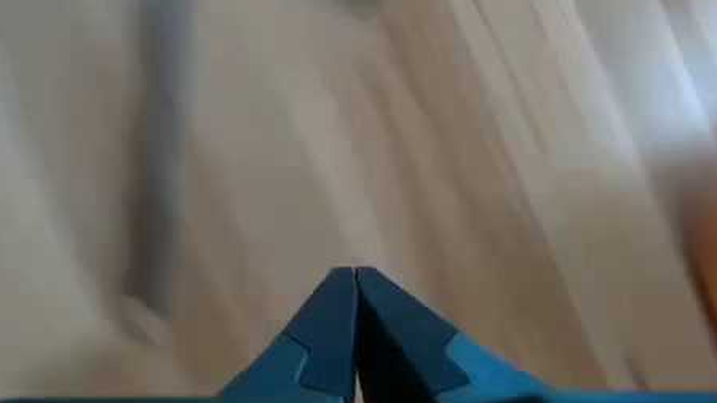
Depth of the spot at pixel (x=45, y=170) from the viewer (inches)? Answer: 6 inches.
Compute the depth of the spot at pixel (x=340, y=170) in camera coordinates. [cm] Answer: 19 centimetres.
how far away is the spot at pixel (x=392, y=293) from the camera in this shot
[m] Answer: 0.09 metres.
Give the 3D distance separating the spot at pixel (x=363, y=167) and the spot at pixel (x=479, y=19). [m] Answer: 0.08 metres.
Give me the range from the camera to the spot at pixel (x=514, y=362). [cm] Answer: 21 centimetres.
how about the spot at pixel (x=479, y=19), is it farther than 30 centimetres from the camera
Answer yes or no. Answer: No.
